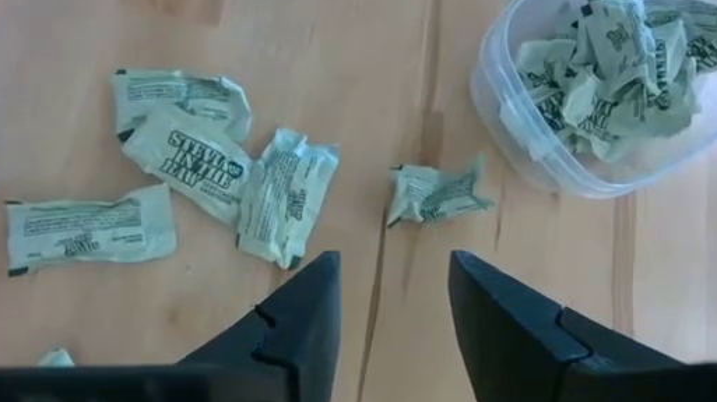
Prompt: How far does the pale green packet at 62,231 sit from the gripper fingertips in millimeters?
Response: 136 mm

